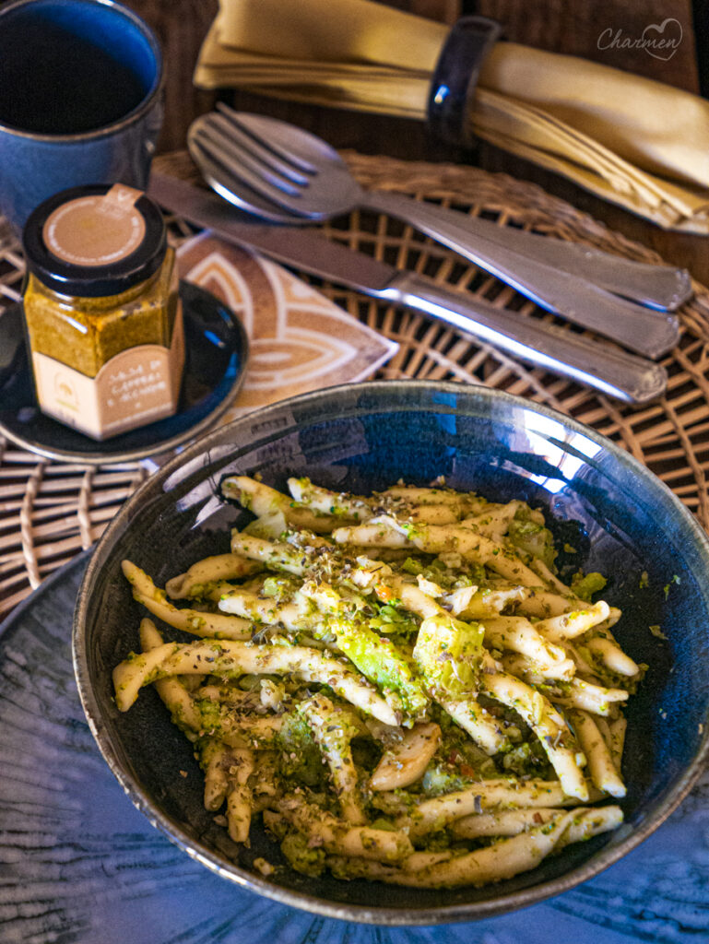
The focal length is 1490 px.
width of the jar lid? 1.8 inches
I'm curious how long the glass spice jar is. 3.2 inches
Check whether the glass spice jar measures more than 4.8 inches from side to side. no
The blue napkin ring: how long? 2.0 inches
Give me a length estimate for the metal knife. 7.9 inches
